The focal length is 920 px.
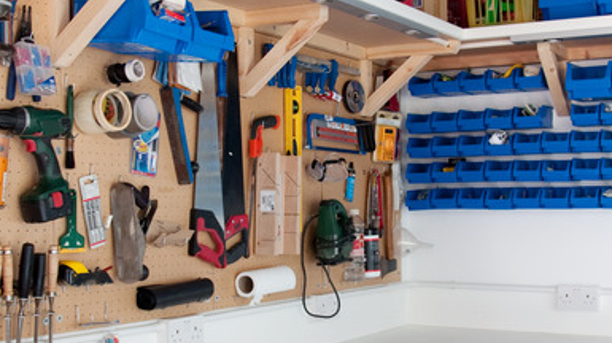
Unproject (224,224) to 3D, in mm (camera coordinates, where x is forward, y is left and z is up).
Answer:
(2644, 232, -153)

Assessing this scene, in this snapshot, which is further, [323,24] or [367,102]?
[367,102]

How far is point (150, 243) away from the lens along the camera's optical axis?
2.38 meters

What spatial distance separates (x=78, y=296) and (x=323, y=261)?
1055 millimetres

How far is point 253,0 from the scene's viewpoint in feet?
8.30

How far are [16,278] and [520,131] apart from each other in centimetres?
213

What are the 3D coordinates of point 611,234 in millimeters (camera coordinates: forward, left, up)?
(3404, -1133, -233)

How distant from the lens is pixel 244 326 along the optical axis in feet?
8.90

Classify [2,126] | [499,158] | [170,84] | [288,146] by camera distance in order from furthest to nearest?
1. [499,158]
2. [288,146]
3. [170,84]
4. [2,126]

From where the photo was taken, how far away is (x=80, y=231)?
2166mm

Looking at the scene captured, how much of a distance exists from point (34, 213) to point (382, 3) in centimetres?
116

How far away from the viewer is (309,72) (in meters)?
3.07

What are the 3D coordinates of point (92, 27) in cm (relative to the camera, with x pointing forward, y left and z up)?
(202, 46, 31)

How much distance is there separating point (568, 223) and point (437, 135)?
0.60 m

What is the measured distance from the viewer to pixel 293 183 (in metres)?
2.85

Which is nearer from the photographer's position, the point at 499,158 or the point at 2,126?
the point at 2,126

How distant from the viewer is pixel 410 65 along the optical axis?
3.31 metres

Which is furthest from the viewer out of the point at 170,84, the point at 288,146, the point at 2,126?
the point at 288,146

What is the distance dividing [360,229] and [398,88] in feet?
1.78

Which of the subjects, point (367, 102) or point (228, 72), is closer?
point (228, 72)

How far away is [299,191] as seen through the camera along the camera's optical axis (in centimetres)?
285

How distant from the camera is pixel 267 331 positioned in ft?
9.27

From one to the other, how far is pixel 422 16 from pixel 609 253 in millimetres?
1216
